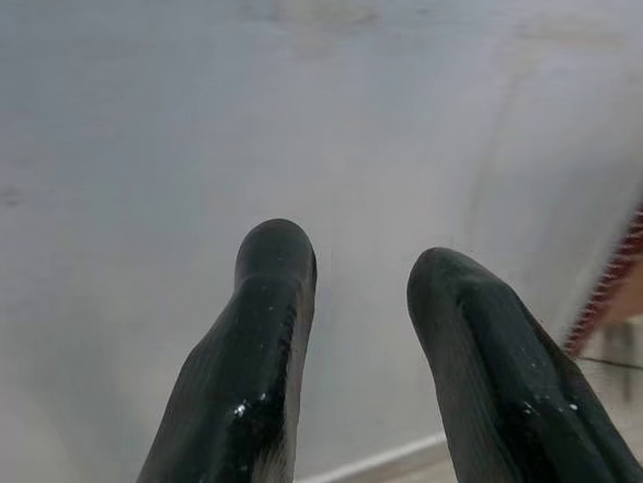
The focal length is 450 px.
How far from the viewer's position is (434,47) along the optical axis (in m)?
0.383

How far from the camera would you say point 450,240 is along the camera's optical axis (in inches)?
20.87

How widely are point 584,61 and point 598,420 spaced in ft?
1.605

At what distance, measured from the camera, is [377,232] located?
0.488 m

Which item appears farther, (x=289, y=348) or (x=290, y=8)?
(x=290, y=8)

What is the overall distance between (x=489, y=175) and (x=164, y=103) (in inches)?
13.44

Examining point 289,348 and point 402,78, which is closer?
point 289,348

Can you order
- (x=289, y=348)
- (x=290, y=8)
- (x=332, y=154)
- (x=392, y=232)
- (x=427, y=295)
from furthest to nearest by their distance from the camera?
(x=392, y=232)
(x=332, y=154)
(x=290, y=8)
(x=427, y=295)
(x=289, y=348)

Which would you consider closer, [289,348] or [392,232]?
[289,348]

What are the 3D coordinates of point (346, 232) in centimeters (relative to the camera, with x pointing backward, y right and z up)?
(-47.5, 2.7, 0.9)

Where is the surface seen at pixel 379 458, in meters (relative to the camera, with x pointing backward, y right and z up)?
(-0.823, 0.108, -0.400)

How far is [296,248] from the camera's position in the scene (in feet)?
0.300

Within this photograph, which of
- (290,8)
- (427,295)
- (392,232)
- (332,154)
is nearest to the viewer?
(427,295)

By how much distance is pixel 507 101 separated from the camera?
1.439 ft

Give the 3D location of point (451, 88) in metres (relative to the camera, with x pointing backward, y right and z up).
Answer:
(-0.412, 0.123, 0.144)

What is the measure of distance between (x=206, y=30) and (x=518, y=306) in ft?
1.071

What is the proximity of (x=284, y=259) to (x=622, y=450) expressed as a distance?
5.9cm

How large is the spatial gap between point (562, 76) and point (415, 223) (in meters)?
0.211

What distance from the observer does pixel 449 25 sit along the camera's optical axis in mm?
375

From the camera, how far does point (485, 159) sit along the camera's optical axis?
47.5 centimetres

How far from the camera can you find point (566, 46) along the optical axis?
16.58 inches

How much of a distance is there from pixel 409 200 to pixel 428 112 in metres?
0.098

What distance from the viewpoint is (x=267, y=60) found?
0.351 metres
